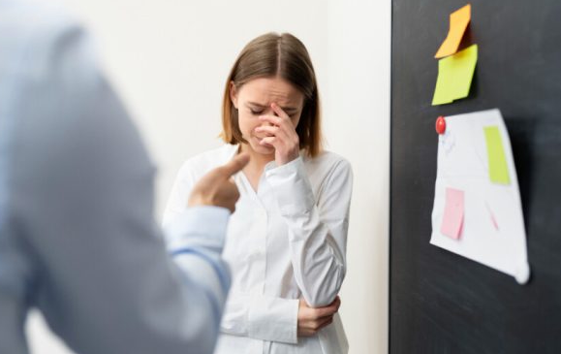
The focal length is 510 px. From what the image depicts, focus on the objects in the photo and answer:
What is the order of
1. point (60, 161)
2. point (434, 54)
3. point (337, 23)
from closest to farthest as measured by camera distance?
point (60, 161) < point (434, 54) < point (337, 23)

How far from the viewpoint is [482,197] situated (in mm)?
936

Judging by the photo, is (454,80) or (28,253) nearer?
(28,253)

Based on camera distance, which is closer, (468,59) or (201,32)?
(468,59)

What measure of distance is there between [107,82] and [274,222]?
102 centimetres

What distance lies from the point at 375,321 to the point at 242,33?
1391mm

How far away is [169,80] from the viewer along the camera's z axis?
2362mm

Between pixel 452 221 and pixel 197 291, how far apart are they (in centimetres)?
67

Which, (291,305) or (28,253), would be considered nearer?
(28,253)

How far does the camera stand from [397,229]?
1.48 metres

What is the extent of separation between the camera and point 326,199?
1.44 m

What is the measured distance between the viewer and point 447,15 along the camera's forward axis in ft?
3.59

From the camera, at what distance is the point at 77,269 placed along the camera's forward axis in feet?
1.44

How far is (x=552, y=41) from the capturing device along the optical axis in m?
0.72

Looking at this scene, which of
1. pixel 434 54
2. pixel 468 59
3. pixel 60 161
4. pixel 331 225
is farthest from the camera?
pixel 331 225

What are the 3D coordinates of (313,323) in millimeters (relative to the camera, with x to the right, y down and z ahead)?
(84, 374, 1314)

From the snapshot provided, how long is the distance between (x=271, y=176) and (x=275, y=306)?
1.12 feet

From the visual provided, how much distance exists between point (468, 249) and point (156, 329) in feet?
2.29

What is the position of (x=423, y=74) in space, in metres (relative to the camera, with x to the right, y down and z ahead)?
(0.35, -0.25, 1.24)

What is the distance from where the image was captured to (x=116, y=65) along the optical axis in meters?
2.34

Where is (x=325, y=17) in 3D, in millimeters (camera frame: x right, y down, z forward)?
(206, -734, 2358)

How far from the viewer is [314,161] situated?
1.49m

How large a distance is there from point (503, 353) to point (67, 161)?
0.80 meters
